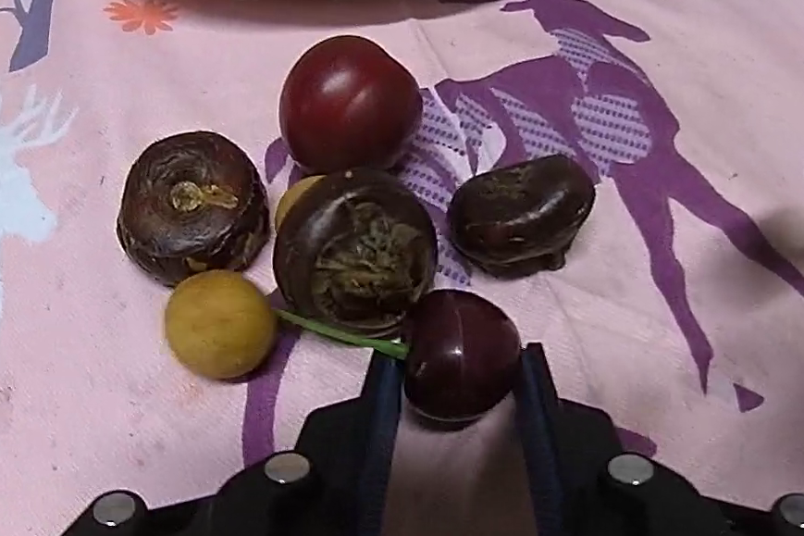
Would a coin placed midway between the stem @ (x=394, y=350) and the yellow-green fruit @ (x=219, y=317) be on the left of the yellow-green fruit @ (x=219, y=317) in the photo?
no
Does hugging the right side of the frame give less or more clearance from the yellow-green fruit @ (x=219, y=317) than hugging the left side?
more
